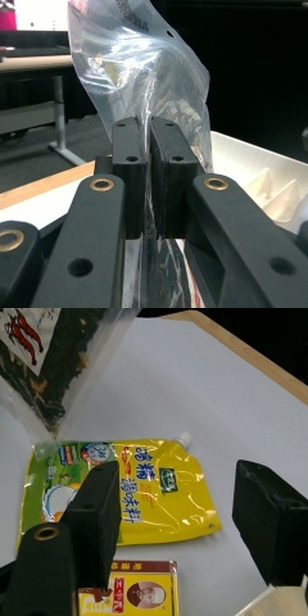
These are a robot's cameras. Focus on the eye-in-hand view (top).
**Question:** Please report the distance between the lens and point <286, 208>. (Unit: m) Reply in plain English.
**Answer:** 0.522 m.

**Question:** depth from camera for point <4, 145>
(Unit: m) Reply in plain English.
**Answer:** 2.079 m, roughly.

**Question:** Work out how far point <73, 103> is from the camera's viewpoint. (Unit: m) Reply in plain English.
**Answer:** 2.539 m.

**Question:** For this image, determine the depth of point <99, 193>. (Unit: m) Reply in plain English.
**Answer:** Roughly 0.071 m.

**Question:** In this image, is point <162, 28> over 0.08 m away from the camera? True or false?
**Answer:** True

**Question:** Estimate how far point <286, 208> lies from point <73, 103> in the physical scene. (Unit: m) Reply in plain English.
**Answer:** Just about 2.316 m.

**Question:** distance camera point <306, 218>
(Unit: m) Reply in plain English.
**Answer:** Maybe 0.524 m.

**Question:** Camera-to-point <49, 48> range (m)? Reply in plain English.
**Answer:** It's 1.678 m away.

